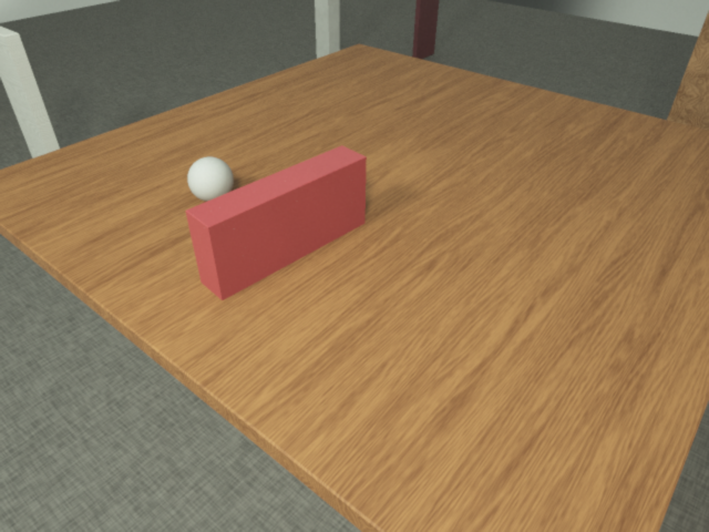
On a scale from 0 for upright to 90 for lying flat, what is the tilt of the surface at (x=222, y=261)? About 0°
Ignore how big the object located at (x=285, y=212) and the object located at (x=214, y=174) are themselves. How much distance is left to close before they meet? About 13.7 cm
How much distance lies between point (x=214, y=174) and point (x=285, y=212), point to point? About 19.8 cm
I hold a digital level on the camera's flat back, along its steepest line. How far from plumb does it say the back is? About 38°
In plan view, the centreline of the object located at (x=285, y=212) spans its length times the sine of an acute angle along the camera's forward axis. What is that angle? About 44°
